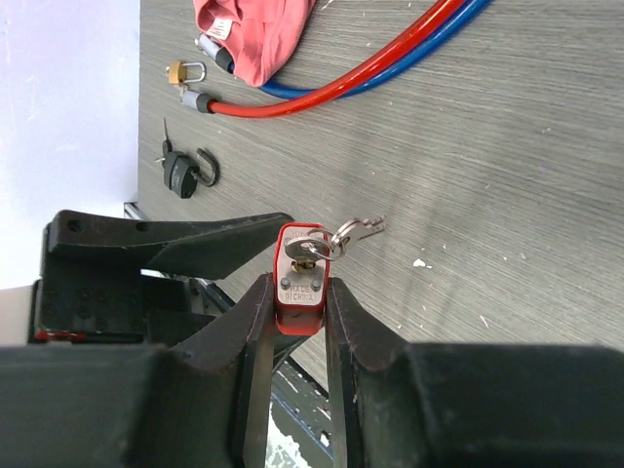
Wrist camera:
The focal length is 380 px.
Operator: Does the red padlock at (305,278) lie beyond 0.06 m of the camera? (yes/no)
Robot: Yes.
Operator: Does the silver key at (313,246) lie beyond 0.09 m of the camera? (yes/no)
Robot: Yes.
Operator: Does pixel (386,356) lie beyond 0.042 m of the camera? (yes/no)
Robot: Yes.
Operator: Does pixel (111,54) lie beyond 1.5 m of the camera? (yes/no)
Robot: No.
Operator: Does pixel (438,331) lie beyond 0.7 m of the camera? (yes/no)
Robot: No.
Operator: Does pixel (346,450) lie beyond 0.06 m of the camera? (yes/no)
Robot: Yes.
